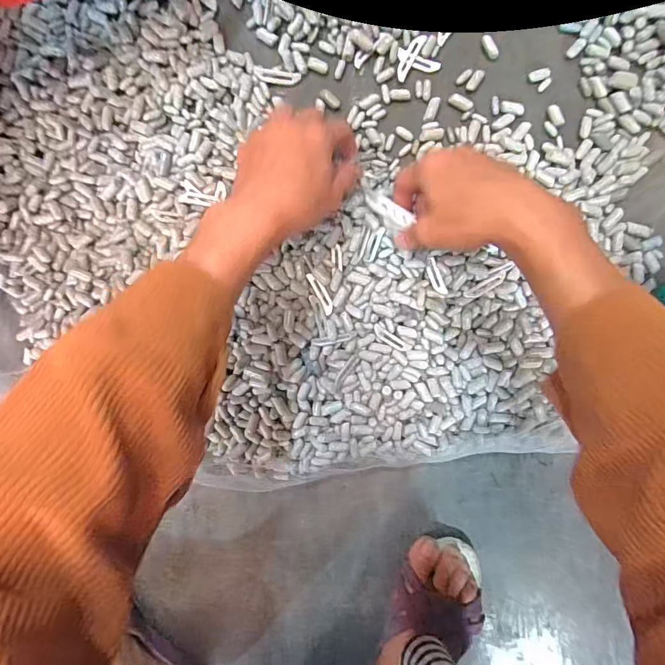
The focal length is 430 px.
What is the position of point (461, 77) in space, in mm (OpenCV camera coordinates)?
(113, -222, 378)

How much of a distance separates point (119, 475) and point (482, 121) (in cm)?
38.5

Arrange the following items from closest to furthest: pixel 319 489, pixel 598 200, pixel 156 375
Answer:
pixel 156 375 → pixel 598 200 → pixel 319 489

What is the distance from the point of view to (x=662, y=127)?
0.37 meters

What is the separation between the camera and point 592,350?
218 millimetres

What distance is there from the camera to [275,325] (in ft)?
1.25

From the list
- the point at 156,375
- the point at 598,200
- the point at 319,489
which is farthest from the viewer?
the point at 319,489

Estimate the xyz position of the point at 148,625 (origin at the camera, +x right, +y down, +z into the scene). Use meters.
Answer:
(-0.192, 0.305, 0.451)

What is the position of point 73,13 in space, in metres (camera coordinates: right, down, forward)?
(-0.229, -0.282, 0.384)

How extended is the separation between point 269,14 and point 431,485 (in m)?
0.45

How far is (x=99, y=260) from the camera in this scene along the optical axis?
39.9 centimetres

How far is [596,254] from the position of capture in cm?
23.3

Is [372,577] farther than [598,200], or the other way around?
[372,577]

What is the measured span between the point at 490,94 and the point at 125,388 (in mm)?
374

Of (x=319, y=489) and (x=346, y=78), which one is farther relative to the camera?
(x=319, y=489)

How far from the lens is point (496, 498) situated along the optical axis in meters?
0.43

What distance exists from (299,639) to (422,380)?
0.30 metres

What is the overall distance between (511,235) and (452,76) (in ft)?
0.70

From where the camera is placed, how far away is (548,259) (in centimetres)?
23.2

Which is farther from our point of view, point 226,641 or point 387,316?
point 226,641

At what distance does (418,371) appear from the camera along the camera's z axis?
39.5 cm

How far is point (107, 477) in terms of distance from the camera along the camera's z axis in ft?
0.65

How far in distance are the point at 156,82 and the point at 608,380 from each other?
0.42 meters
